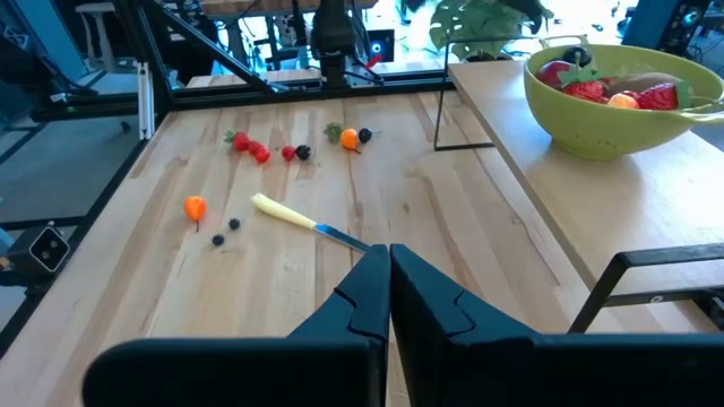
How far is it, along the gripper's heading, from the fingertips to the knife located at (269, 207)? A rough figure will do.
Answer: About 0.38 m
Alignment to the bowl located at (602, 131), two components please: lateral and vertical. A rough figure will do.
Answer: 0.18 m right and 0.01 m up
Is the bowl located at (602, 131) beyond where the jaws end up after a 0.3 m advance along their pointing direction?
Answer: No
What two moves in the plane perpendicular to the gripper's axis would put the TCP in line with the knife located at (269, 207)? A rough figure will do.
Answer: 0.14 m left and 0.13 m down
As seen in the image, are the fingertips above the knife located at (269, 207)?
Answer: No
